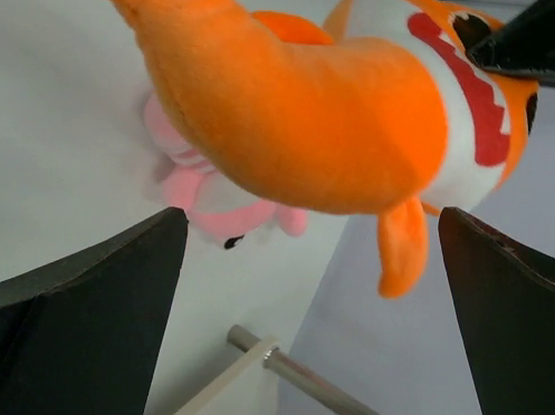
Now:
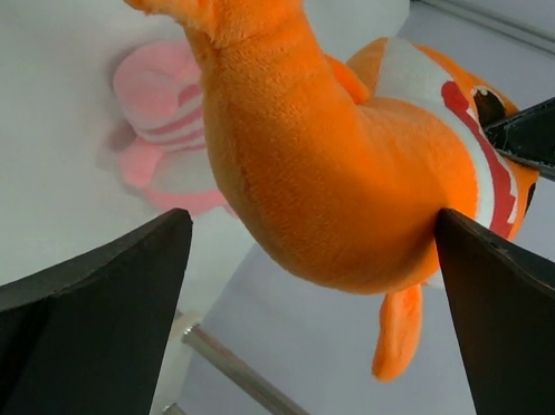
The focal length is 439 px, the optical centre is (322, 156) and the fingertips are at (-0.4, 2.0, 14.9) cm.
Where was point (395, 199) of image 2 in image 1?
[325, 109]
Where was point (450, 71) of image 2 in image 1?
[420, 4]
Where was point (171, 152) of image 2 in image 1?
[206, 174]
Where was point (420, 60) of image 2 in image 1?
[386, 1]
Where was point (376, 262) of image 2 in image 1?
[326, 171]
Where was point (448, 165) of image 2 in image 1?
[396, 80]
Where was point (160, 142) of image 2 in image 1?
[194, 165]
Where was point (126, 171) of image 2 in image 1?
[171, 198]
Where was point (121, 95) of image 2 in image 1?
[149, 125]
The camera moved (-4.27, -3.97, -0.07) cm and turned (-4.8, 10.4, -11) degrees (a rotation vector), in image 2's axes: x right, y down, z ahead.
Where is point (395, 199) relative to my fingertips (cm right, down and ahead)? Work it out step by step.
Same point in image 1: (325, 109)
Lens distortion: small
Corrected for the turn = (325, 109) rotated by (4.8, -10.4, 11) degrees = (257, 64)
Shift in x = 257 - 395 = -138 px
Pixels from centre = 257 - 322 = -65 px
Depth = (focal length · move right - pixels from centre · move ahead) / shift = (439 · (-4.27) - (-65) · (-0.07)) / (-138) = (-1874.53 - 4.55) / (-138) = -1879.08 / (-138) = 13.6 cm
Right of the camera = (x - centre x) · depth / focal length = (395 - 322) · 13.6 / 439 = 2.3 cm
Down from the camera = (y - centre y) · depth / focal length = (199 - 156) · 13.6 / 439 = 1.3 cm
From the fingertips = (right, down, depth) - fingertips = (2.3, 1.3, 13.6) - (-0.4, 2.0, 14.9) = (2.7, -0.7, -1.3) cm
Between the fingers? maybe
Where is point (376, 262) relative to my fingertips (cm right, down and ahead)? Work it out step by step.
Same point in image 1: (326, 171)
Lens distortion: small
Corrected for the turn = (326, 171) rotated by (4.8, -10.4, 11) degrees = (247, 127)
Shift in y = 127 - 262 = -135 px
Pixels from centre = 127 - 156 = -29 px
Depth = (focal length · move down - pixels from centre · move ahead) / shift = (439 · (-3.97) - (-29) · (-0.07)) / (-135) = (-1742.83 - 2.03) / (-135) = -1744.86 / (-135) = 12.9 cm
Right of the camera = (x - centre x) · depth / focal length = (376 - 322) · 12.9 / 439 = 1.6 cm
Down from the camera = (y - centre y) · depth / focal length = (262 - 156) · 12.9 / 439 = 3.1 cm
From the fingertips = (right, down, depth) - fingertips = (1.6, 3.1, 12.9) - (-0.4, 2.0, 14.9) = (2.0, 1.1, -2.0) cm
Between the fingers? yes
